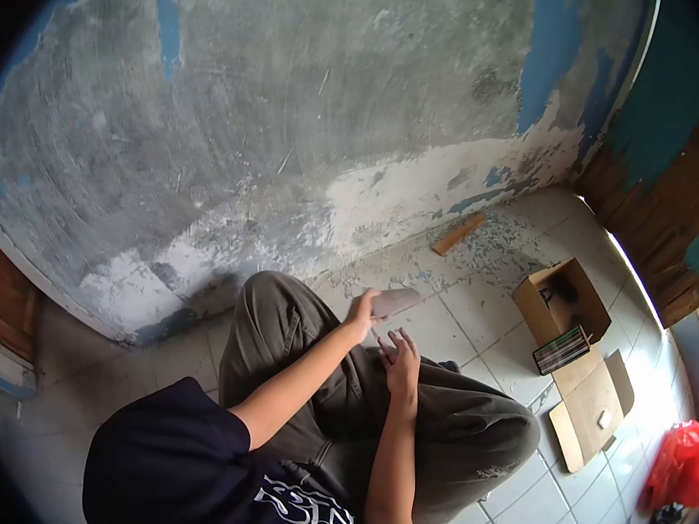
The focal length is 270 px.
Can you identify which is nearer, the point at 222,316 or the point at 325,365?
the point at 325,365

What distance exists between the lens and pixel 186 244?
44.3cm

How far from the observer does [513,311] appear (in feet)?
2.164

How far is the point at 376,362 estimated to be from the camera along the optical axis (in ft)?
1.631

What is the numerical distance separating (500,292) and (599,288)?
488mm

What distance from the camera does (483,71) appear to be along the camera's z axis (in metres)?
0.391

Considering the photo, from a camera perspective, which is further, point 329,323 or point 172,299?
point 172,299

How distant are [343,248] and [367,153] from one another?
282 mm

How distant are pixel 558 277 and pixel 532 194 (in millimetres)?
495

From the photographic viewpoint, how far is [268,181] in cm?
43.3

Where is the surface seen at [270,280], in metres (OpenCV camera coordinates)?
(-0.140, 0.032, 0.461)

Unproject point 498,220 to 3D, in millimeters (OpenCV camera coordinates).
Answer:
(532, -152, 858)

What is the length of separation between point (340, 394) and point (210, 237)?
372 mm

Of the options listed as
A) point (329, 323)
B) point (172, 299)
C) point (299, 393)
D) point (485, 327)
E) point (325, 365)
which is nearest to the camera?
point (299, 393)

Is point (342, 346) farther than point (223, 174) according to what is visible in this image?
Yes

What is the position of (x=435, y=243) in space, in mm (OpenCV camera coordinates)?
(261, -56, 792)

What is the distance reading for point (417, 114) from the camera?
44.1 cm

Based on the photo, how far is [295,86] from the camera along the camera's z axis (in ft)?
1.036

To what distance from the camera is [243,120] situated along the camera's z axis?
323 millimetres

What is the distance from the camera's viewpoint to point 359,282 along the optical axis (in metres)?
0.724

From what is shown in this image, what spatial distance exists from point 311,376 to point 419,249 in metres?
0.515

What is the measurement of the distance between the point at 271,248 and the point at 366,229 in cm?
24.0

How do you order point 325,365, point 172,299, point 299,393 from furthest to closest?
point 172,299
point 325,365
point 299,393
